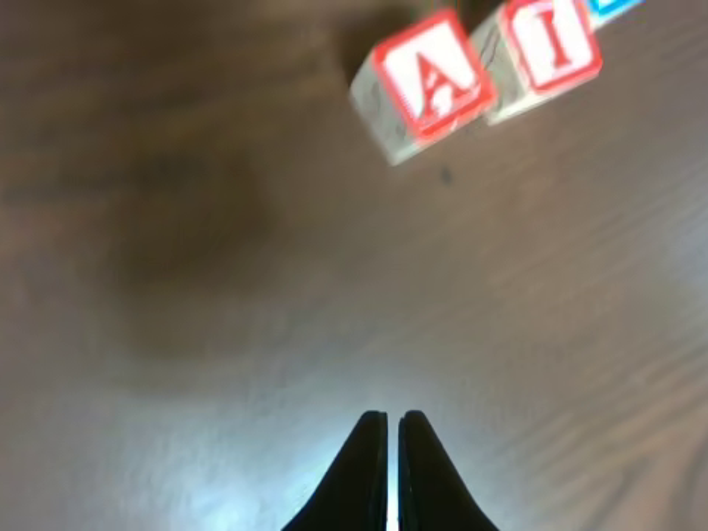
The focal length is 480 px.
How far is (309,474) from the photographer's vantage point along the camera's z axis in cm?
16.3

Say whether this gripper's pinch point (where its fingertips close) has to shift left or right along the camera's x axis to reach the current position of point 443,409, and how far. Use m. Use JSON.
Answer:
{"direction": "right", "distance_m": 0.026}

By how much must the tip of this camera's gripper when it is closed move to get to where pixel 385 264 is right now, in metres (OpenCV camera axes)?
(0.005, -0.034, 0.072)

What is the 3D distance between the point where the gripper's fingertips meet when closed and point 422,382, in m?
0.08

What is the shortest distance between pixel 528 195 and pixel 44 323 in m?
0.17

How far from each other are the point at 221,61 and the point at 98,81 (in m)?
0.04

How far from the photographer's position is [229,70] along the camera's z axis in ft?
0.51

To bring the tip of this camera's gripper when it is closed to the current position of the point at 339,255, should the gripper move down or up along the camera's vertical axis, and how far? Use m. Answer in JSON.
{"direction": "up", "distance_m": 0.037}

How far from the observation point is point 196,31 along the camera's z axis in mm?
153

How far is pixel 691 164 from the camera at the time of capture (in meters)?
0.19

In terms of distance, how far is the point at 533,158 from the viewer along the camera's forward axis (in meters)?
0.18

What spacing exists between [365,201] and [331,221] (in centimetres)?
1.4

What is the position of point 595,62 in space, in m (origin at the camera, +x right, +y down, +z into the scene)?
(0.078, -0.065, 0.148)

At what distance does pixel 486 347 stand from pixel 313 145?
0.10m

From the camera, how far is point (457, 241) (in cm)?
17.2

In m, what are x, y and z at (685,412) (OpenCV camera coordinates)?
(0.144, 0.064, 0.195)

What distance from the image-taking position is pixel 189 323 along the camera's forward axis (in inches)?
6.10

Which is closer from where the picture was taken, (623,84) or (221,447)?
(221,447)

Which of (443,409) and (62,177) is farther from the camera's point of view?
(443,409)

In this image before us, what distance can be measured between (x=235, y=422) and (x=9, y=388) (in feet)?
0.21

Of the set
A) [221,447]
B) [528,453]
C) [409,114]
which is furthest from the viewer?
[528,453]

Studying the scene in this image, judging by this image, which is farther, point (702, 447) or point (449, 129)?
point (702, 447)

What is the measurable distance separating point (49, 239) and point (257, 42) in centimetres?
8.7

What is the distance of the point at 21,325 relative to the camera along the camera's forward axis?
14.6 centimetres

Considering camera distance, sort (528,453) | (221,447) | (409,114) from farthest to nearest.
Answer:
(528,453) > (221,447) > (409,114)

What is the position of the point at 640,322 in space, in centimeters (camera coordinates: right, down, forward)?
(11.9, 2.4, 18.9)

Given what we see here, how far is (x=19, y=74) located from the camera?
14.4 centimetres
